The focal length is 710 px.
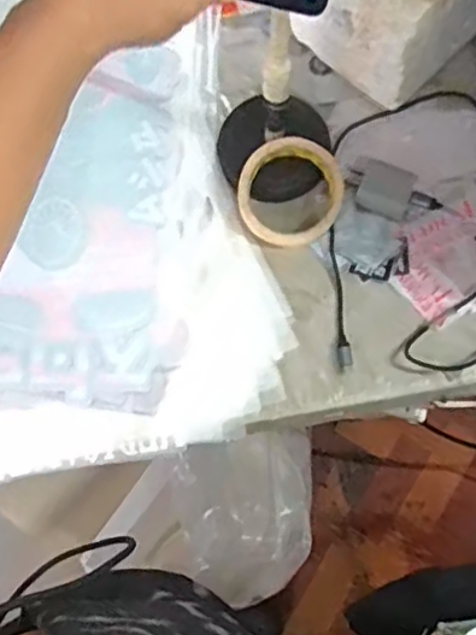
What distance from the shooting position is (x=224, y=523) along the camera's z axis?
31.11 inches

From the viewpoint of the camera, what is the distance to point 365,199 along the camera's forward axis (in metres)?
0.696

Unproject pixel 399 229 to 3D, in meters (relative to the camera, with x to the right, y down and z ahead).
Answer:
(0.152, -0.079, 0.688)

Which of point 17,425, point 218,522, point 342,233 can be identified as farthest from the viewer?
point 218,522

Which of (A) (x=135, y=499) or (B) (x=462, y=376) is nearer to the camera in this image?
(B) (x=462, y=376)

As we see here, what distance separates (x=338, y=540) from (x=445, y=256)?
32.52 inches

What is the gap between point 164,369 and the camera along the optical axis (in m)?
0.625

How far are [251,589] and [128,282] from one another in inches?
22.64

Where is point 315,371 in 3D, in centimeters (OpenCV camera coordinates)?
(7.0, 5.1, 64.5)

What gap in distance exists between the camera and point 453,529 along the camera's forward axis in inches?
52.29

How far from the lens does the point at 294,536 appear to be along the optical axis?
1057mm

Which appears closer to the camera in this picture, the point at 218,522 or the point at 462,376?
the point at 462,376

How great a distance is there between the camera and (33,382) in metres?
0.621

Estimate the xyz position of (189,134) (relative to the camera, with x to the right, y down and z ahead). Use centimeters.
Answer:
(-4.7, -17.3, 72.7)

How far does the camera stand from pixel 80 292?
658 millimetres

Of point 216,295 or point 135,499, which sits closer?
point 216,295

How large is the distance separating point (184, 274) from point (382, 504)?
87.2 centimetres

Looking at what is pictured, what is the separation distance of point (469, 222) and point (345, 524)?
0.833 meters

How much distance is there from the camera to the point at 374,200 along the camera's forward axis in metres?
0.694

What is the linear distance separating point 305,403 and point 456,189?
25.5 centimetres

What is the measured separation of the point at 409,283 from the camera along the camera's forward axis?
675mm

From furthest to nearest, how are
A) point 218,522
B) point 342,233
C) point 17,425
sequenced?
1. point 218,522
2. point 342,233
3. point 17,425

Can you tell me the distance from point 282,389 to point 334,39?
13.14 inches
